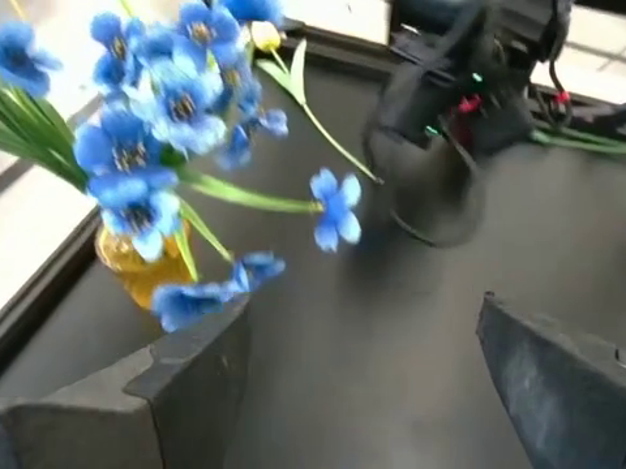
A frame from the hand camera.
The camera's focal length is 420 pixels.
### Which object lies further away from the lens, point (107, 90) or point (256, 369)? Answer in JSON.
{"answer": "point (256, 369)"}

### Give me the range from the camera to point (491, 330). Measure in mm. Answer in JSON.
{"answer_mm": 98}

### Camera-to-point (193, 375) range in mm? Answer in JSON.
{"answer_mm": 70}

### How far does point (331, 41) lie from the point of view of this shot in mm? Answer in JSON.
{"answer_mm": 667}

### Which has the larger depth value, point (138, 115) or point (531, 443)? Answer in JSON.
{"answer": "point (138, 115)"}

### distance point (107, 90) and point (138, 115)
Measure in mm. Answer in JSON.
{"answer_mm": 45}

